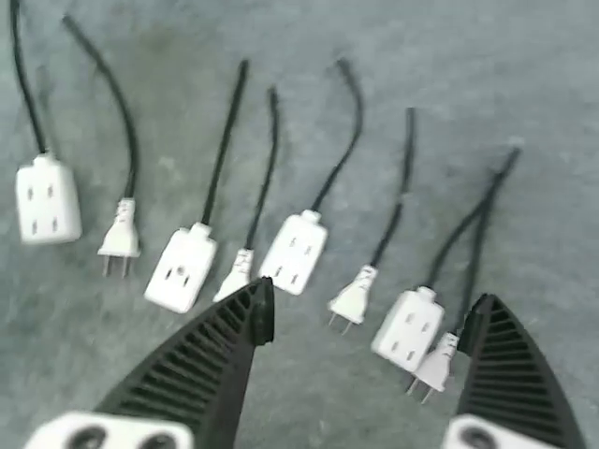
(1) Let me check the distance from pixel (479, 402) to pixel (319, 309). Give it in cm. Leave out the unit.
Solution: 22.0
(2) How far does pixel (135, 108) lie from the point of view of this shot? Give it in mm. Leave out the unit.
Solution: 305
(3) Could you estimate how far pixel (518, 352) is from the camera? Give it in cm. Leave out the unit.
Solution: 9.7
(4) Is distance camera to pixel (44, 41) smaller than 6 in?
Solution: Nope.
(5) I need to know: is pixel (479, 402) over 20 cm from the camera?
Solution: Nope.
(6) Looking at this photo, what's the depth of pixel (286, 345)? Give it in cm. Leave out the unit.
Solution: 29.8
